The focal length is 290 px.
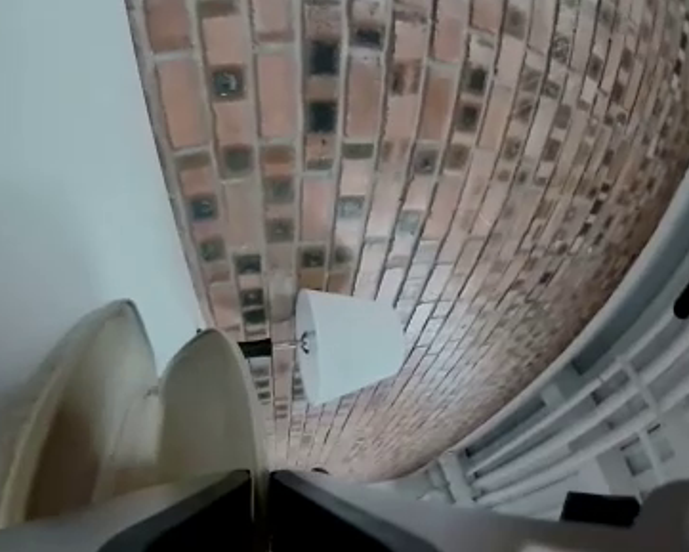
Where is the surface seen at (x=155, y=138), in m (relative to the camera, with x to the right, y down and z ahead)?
(-0.238, -0.198, 0.321)

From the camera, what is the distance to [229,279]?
0.502 metres

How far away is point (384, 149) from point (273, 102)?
0.181 m

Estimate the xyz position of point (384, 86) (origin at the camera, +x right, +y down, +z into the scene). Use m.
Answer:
(0.068, -0.266, 0.394)

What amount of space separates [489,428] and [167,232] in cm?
232.1

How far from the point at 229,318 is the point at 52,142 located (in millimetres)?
484

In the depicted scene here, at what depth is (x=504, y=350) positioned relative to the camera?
106.0 cm

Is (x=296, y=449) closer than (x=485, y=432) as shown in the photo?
Yes

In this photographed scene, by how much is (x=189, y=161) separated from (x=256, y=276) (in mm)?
236

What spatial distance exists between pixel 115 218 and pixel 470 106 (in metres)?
0.523

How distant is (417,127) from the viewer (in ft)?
1.465

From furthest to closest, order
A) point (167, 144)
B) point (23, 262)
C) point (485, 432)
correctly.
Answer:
1. point (485, 432)
2. point (167, 144)
3. point (23, 262)

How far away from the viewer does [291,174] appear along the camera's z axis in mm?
427

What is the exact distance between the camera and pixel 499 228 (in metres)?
0.642

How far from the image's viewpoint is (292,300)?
587mm

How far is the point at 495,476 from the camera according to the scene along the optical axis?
1.962m

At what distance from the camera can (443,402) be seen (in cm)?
122.3

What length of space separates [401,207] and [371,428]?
3.423 feet

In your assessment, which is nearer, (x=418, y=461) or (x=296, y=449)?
(x=296, y=449)

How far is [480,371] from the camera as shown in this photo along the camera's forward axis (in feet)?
3.650

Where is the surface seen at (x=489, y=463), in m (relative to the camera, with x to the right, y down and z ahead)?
(1.264, 1.424, 2.055)

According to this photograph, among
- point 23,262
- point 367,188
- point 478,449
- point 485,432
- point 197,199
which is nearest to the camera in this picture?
point 23,262

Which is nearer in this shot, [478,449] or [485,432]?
[485,432]
